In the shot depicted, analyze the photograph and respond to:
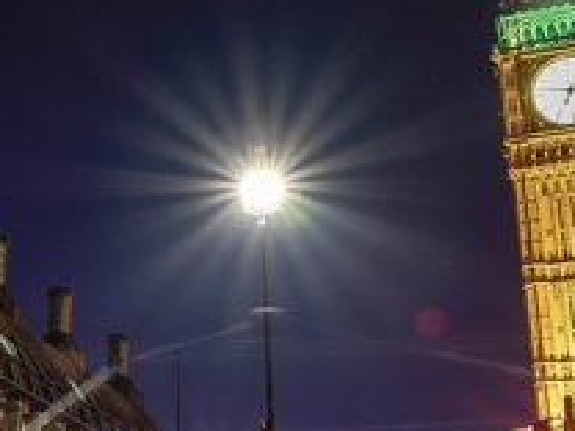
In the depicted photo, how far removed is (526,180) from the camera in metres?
75.8

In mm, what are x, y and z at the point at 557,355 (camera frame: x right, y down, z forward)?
(16831, 8700, 71824)

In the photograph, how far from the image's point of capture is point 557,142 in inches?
2968

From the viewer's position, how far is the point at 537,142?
75.6 meters

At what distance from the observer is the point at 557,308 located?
72.7m

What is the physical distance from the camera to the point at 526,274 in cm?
7435

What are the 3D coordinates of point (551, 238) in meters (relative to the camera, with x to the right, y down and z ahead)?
(17.09, 1.52, 74.56)

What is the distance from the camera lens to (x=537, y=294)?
73.3 meters

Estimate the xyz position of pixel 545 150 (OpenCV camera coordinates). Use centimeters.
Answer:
(1693, -424, 7554)

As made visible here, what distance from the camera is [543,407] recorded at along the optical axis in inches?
2745

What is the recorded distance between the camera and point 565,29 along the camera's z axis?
257 feet

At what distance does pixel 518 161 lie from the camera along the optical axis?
75.9 meters
